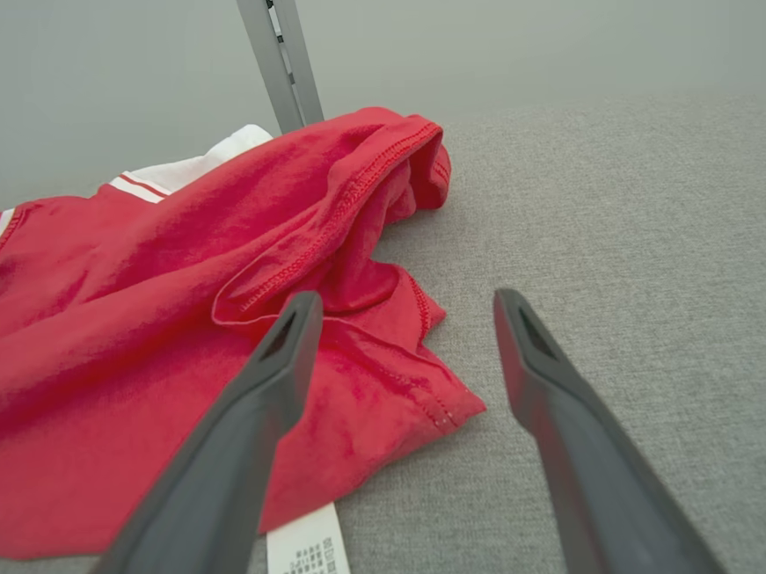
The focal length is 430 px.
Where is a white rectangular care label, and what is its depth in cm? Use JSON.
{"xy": [307, 563], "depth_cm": 13.4}
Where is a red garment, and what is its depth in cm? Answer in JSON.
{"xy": [49, 350], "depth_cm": 17.5}
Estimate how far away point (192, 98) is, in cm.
68.6
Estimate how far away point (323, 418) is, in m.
0.15
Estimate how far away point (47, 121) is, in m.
0.71
